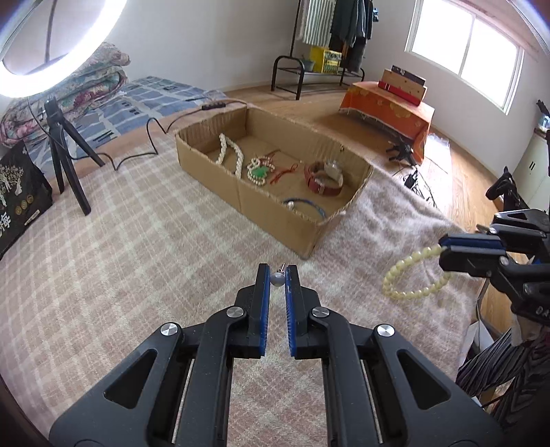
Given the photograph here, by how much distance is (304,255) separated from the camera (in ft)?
0.77

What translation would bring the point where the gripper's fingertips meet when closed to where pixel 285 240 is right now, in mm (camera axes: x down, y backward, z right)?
(-9, -104, 12)

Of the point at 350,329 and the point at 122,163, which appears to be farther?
the point at 122,163

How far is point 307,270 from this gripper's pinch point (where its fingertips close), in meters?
0.10

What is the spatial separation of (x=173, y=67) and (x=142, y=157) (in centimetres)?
140.2

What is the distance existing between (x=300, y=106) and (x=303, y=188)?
1.49 m

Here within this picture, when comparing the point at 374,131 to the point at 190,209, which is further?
the point at 374,131

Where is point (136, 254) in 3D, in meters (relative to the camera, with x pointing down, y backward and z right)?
(0.045, -0.208, -0.164)

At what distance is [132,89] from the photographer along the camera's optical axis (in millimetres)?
792

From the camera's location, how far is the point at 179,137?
0.27 meters

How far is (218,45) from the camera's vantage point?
1.28m

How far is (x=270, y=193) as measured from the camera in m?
0.29

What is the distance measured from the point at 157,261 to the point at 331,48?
8.837 feet

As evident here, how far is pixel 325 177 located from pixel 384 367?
1.004 feet

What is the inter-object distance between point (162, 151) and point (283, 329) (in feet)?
1.19

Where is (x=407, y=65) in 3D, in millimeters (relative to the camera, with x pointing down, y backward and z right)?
(-2144, -1971, 1865)

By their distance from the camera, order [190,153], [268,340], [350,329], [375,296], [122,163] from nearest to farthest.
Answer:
[350,329] → [268,340] → [375,296] → [190,153] → [122,163]

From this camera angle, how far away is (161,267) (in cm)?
20.4

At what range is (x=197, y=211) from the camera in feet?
0.86

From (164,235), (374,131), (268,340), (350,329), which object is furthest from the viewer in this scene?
(374,131)

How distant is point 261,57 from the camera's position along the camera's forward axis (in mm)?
1648

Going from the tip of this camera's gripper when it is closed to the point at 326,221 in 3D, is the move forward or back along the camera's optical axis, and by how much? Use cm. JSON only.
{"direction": "forward", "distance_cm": 6.0}

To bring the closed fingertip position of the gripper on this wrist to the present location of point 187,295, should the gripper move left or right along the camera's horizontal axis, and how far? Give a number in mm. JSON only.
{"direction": "left", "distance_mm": 88}

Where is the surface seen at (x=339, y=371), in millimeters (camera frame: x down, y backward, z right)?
(46, -48, 19)

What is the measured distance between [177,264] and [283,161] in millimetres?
239

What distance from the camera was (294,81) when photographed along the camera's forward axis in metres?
2.07

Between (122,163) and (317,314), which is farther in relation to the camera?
(122,163)
